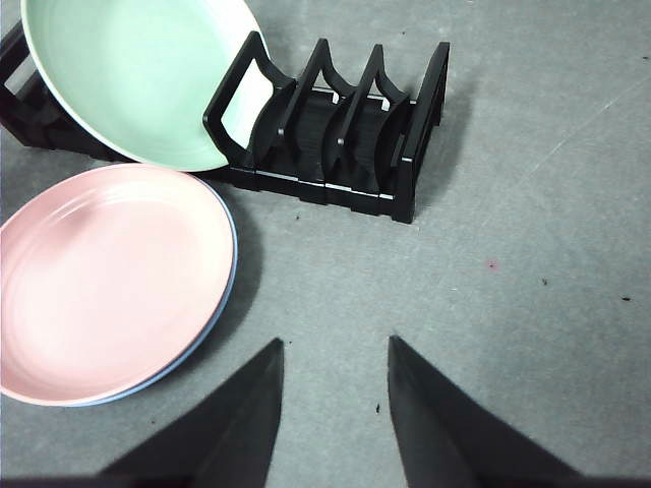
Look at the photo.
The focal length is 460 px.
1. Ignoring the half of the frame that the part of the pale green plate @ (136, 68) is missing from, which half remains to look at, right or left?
Left
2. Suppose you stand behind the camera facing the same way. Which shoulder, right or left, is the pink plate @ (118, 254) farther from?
Right
